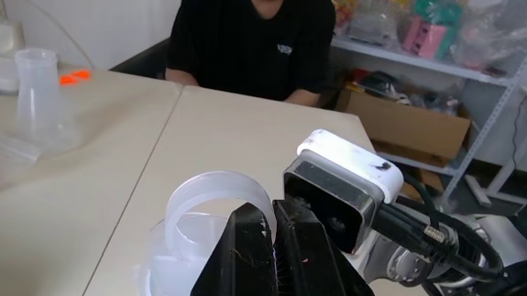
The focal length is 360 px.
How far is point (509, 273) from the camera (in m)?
0.296
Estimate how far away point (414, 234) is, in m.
0.142
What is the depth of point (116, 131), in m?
0.592
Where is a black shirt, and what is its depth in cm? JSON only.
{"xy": [235, 50], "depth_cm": 104.2}
